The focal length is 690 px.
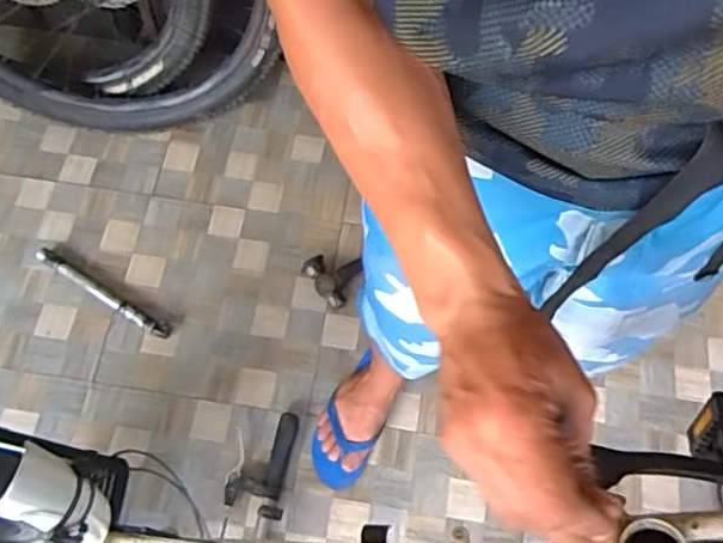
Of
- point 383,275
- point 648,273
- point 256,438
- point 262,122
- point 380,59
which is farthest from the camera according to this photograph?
point 262,122

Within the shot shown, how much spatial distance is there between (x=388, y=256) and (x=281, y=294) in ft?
2.26

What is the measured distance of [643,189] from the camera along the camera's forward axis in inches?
17.67

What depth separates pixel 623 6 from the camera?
0.28 metres

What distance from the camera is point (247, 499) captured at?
115.4 cm

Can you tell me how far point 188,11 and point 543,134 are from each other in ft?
3.41

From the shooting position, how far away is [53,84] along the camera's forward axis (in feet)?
4.52

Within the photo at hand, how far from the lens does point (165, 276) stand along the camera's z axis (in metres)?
1.35

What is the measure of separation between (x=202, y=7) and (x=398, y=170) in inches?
40.59

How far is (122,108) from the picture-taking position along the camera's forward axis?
4.707 ft

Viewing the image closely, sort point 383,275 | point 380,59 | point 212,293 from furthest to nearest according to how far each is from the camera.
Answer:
point 212,293
point 383,275
point 380,59

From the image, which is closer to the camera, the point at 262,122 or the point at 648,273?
the point at 648,273

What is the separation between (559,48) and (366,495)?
1000 mm

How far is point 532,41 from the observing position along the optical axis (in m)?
0.30

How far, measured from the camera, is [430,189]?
1.285ft

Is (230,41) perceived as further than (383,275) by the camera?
Yes

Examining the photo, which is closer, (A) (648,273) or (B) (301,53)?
(B) (301,53)

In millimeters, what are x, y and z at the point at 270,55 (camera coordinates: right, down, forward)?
(-176, -418, 1343)

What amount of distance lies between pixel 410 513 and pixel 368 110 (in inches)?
36.48

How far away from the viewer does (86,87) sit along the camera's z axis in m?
1.41

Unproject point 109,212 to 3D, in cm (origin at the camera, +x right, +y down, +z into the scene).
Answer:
(-51.1, -12.0, 140.6)

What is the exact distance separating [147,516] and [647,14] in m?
1.11

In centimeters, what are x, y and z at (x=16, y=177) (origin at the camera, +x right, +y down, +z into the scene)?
(-71.2, -19.3, 142.9)
